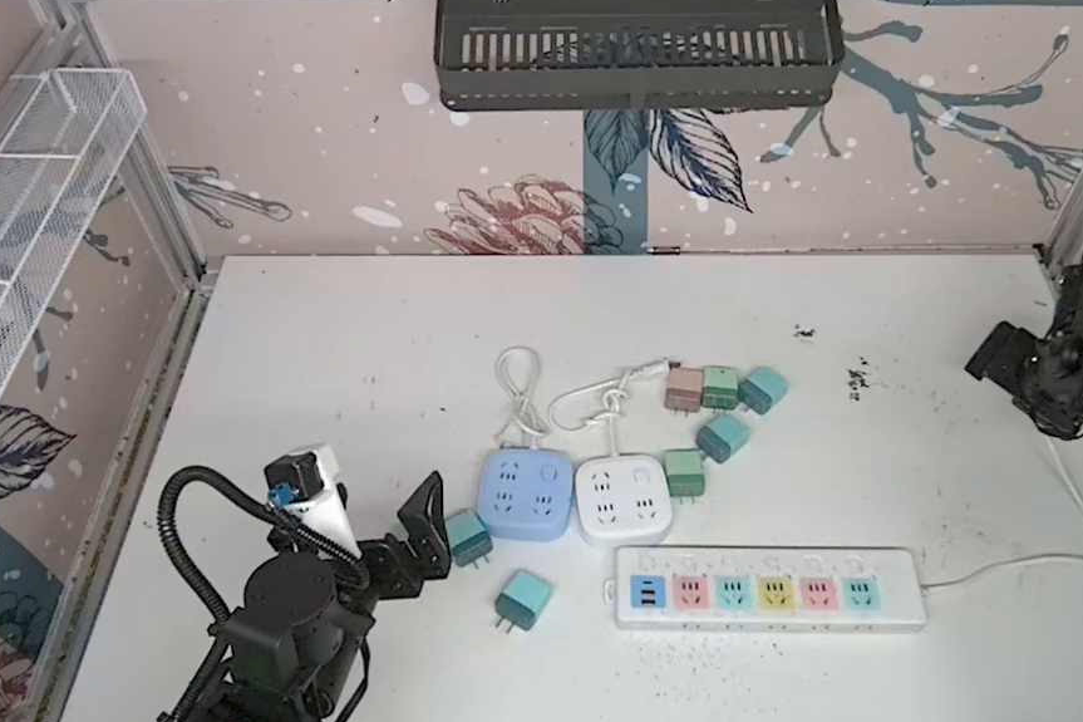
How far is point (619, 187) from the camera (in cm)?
120.5
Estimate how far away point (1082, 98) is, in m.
1.087
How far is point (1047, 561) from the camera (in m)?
0.954
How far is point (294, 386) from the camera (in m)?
1.110
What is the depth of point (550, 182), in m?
1.194
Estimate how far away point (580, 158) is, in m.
1.164
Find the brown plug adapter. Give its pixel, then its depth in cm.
(684, 386), 107.3 cm
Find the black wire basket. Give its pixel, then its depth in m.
(500, 43), 0.954 m
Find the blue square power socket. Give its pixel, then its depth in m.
(526, 494), 0.970 m
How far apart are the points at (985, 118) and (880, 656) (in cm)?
65.6
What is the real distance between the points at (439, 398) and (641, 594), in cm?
34.7
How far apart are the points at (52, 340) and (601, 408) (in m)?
0.603
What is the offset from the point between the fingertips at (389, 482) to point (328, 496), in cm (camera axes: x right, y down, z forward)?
-2.3, -0.7, -10.9
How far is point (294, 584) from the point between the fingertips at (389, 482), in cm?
20.1
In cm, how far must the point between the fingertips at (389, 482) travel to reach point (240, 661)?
22.8
